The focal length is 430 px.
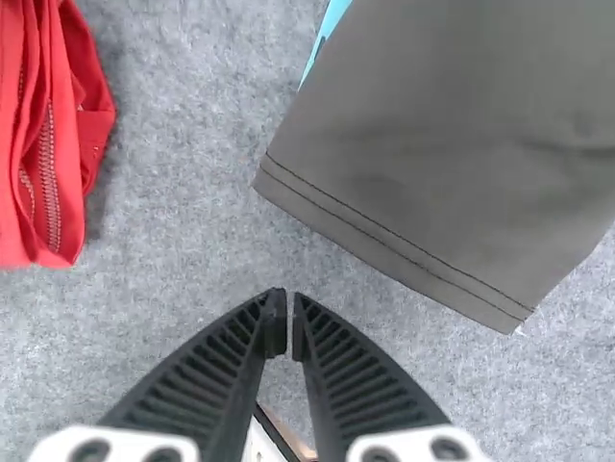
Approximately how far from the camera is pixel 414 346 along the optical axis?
272mm

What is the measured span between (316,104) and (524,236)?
11.5 centimetres

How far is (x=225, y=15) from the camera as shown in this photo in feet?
0.772

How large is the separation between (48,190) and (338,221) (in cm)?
14.3

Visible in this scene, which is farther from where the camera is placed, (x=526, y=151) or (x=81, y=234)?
(x=81, y=234)

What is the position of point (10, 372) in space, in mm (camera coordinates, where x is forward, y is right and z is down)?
(244, -174, 80)

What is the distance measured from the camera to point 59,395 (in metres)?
0.249

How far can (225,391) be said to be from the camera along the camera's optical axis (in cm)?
9.1

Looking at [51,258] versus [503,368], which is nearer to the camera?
[51,258]

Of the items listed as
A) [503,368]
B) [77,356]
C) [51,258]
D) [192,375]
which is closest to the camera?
[192,375]

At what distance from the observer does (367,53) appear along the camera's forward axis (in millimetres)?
196

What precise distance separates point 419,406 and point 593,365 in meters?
0.265

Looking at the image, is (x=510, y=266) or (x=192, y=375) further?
(x=510, y=266)

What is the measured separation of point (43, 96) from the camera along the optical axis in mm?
196

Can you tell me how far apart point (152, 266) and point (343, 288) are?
0.366 ft

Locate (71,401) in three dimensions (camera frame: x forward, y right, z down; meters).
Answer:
(0.250, -0.141, 0.098)

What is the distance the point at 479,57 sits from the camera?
0.197 metres

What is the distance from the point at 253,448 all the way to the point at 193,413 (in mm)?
200

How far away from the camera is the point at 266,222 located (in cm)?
25.1

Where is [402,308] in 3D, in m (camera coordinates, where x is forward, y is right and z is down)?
(0.268, 0.053, 0.048)

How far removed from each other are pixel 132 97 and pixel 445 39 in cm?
16.3

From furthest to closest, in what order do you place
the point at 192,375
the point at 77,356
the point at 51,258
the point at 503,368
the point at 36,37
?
the point at 503,368
the point at 77,356
the point at 51,258
the point at 36,37
the point at 192,375

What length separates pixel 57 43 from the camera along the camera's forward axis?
19.6 cm
